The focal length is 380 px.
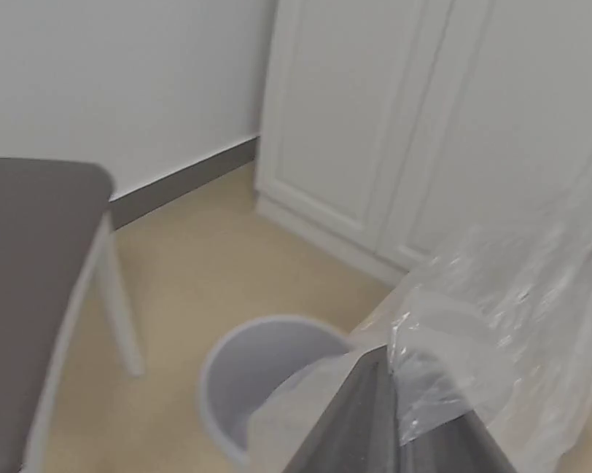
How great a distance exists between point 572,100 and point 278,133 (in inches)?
27.07

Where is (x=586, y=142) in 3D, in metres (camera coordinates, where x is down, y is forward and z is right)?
(-0.150, 0.516, 0.503)

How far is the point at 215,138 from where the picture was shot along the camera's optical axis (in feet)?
3.83

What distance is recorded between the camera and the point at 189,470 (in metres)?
0.61

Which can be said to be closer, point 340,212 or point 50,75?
point 50,75

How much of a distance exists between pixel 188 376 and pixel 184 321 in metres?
0.13

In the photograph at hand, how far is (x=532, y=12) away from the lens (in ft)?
1.53

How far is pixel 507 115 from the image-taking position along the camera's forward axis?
1.914 ft

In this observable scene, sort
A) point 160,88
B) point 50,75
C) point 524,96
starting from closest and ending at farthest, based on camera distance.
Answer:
1. point 524,96
2. point 50,75
3. point 160,88

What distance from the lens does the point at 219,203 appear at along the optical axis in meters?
1.17

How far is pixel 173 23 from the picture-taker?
0.81 meters

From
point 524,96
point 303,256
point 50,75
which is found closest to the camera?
point 524,96

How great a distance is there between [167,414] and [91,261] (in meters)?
0.39

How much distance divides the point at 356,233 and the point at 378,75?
0.40 metres

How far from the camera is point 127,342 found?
0.66 m

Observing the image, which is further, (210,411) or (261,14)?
(261,14)

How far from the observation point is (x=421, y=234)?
832 millimetres

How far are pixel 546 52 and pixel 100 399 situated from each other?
3.306 ft

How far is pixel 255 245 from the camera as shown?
3.443 feet

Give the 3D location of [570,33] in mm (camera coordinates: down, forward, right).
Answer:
(-325, 445, 440)

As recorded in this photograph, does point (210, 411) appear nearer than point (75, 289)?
No

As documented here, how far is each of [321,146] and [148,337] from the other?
1.870 feet

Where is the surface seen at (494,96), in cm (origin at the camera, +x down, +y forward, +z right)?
(-24.8, 58.2, 35.3)
